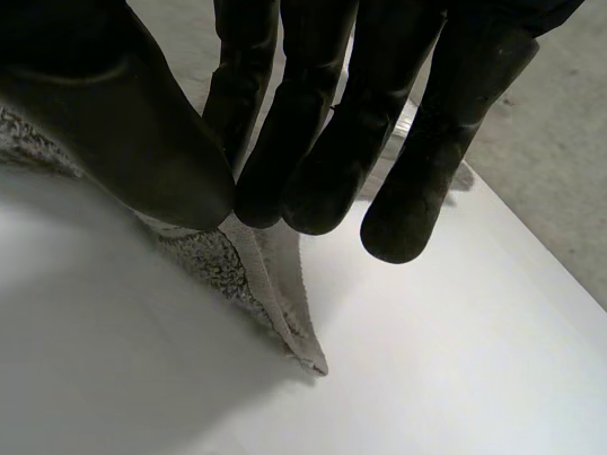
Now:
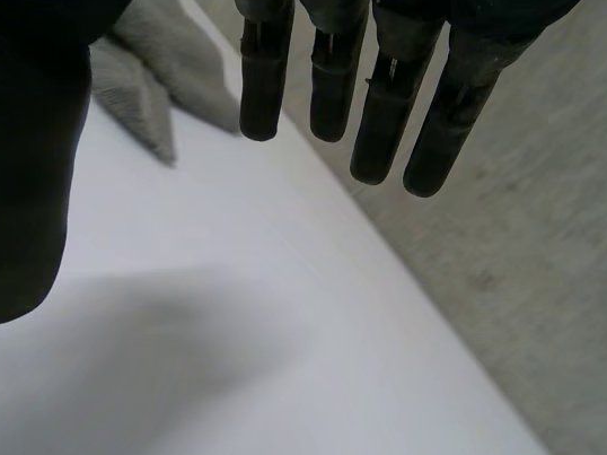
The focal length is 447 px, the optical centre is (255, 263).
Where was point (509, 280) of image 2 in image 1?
[528, 98]
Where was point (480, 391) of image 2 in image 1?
[500, 216]
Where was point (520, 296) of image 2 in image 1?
[541, 114]
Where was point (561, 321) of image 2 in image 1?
[586, 132]
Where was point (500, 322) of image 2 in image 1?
[519, 147]
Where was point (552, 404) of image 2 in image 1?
[576, 225]
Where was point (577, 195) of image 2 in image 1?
out of view
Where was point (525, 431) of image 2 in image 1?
[548, 255]
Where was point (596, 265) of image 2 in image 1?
out of view
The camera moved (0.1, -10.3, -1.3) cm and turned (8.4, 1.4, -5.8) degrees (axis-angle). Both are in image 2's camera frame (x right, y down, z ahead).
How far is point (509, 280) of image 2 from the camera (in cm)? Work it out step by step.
Same point in image 1: (528, 98)
Lens distortion: small
With the camera's turn undone = (528, 98) rotated by (-8.4, -1.4, 5.8) degrees = (515, 197)
Disparity in y = 197 - 280 = -83 px
Pixels from centre = 197 - 263 = -66 px
Depth = (focal length × move down - pixels from centre × move ahead) / disparity = (447 × (-10.3) - (-66) × (-1.3)) / (-83) = (-4604.1 - 85.8) / (-83) = -4689.9 / (-83) = 56.5 cm
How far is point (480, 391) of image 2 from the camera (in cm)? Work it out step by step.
Same point in image 1: (500, 216)
Lens distortion: small
With the camera's turn undone = (500, 216) rotated by (-8.4, -1.4, 5.8) degrees = (486, 306)
Disparity in y = 306 - 391 = -85 px
Pixels from centre = 306 - 263 = 43 px
Depth = (focal length × move down - pixels from centre × move ahead) / disparity = (447 × (-10.3) - 43 × (-1.3)) / (-85) = (-4604.1 - (-55.9)) / (-85) = -4548.2 / (-85) = 53.5 cm
